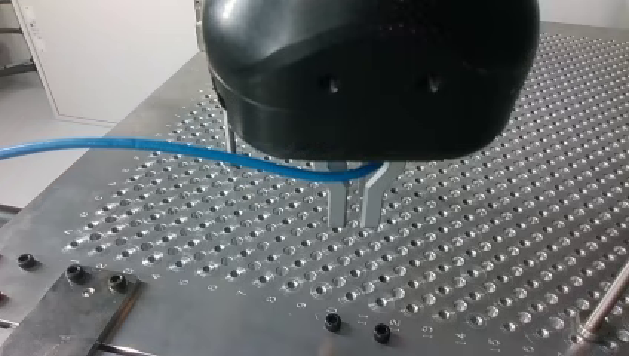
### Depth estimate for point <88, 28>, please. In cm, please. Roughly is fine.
148 centimeters

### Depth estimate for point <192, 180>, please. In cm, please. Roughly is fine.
39 centimeters

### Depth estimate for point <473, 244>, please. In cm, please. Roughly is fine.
34 centimeters

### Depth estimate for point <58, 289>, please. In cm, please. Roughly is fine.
29 centimeters

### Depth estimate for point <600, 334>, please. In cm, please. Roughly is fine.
28 centimeters

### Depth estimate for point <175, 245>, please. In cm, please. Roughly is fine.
33 centimeters

